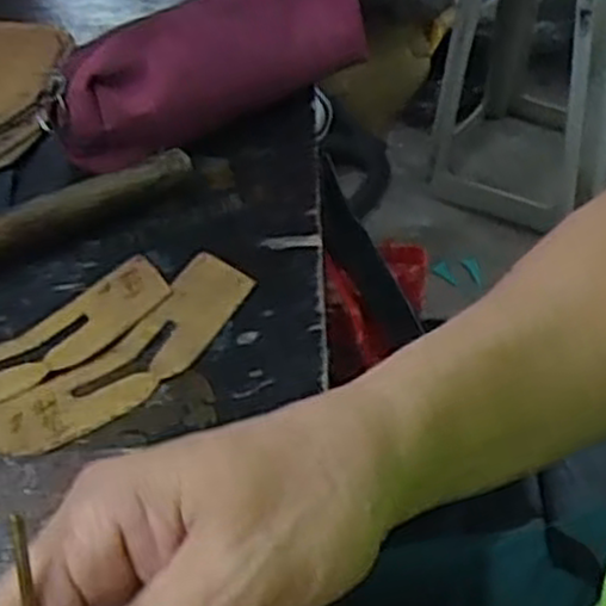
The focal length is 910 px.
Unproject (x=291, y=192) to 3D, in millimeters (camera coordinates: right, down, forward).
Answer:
(-6, -60, 497)

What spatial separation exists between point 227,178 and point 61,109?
9.5cm

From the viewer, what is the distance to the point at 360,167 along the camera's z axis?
5.822 feet

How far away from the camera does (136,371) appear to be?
1.319 feet

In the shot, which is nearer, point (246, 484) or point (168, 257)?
point (246, 484)

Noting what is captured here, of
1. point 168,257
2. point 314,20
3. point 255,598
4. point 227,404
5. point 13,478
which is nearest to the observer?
point 255,598

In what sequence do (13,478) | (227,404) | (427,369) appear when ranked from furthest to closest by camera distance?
(227,404) → (13,478) → (427,369)

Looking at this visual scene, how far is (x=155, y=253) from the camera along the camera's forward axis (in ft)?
1.528

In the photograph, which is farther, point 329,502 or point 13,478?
point 13,478

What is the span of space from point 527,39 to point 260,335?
1583 millimetres

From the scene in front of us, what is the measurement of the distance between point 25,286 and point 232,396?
5.04 inches

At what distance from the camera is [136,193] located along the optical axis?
0.482 m

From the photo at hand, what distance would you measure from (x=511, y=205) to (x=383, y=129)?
33.8 cm

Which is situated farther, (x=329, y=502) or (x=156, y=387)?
(x=156, y=387)

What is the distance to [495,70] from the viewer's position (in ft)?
6.035

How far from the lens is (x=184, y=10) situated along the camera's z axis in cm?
50.1

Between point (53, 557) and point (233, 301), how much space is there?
22.2cm

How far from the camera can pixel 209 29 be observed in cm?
51.3

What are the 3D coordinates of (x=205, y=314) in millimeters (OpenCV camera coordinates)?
(-45, 5, 426)

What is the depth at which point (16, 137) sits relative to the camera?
20.96 inches

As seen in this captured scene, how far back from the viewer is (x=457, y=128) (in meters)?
1.751

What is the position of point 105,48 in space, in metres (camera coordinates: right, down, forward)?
(-0.104, -0.135, 0.486)

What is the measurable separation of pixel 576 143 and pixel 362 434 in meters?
1.355
